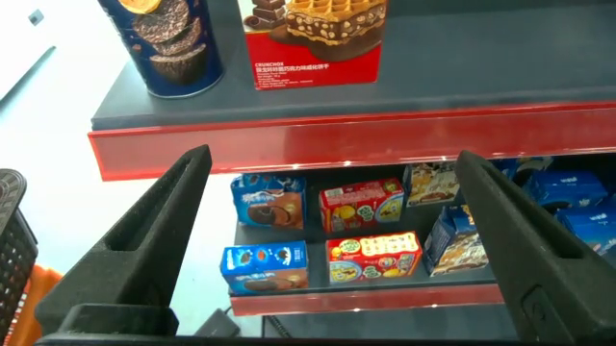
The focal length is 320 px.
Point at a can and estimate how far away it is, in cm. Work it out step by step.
Location: (164, 27)
Edge pixels: (129, 51), (211, 31)
Size in the image = √((211 − 129)² + (51 − 31)²) = 84 px
True size ≈ 6.0 cm
Distance from the camera = focal length × true size ÷ size in the image = 320 × 6.0 ÷ 84 = 22.9 cm
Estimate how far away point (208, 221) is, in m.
1.246
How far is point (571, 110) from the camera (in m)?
0.228
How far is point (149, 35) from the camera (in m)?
0.215
